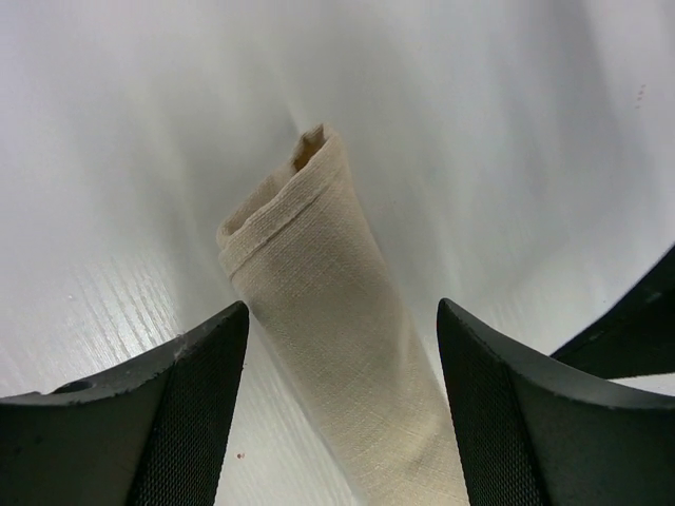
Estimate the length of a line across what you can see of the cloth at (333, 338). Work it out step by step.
True size: about 5.3 cm
Edges: (280, 360), (405, 310)
Size in the image = sqrt((405 - 280)^2 + (360 - 310)^2) = 135 px
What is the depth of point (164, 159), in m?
0.162
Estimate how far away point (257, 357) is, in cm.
18.1
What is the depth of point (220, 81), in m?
0.165
